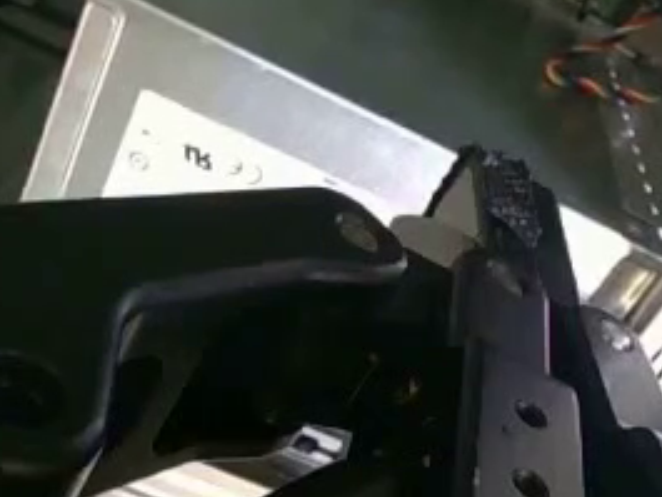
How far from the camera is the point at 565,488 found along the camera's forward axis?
0.083m

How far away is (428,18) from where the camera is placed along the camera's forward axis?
0.282 metres

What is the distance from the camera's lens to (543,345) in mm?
110

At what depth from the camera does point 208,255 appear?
0.097 m

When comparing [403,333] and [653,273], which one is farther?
[653,273]

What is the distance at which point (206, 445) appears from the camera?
0.338ft

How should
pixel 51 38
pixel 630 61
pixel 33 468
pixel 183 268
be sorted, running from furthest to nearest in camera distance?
pixel 51 38 > pixel 630 61 > pixel 183 268 > pixel 33 468

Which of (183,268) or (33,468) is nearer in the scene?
(33,468)

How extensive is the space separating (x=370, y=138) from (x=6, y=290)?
14.3 centimetres

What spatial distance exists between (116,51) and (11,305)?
14.4cm

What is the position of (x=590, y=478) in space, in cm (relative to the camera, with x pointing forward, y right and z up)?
(10.3, 2.8, -2.5)

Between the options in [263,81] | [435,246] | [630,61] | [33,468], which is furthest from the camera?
[630,61]

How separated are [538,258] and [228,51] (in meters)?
0.101

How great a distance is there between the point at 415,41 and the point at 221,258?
6.94 inches

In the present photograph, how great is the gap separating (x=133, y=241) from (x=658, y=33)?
9.69 inches

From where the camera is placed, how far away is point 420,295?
11.7cm

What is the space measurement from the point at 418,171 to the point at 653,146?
8.5 cm

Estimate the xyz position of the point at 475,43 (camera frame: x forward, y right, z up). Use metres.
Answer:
(0.283, 0.042, 0.059)

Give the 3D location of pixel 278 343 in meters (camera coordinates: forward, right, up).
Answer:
(0.104, -0.005, -0.010)

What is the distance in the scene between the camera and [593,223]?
0.221m

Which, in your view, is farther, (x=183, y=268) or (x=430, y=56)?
(x=430, y=56)

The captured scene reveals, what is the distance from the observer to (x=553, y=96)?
0.276m

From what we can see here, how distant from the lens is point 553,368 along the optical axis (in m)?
0.119
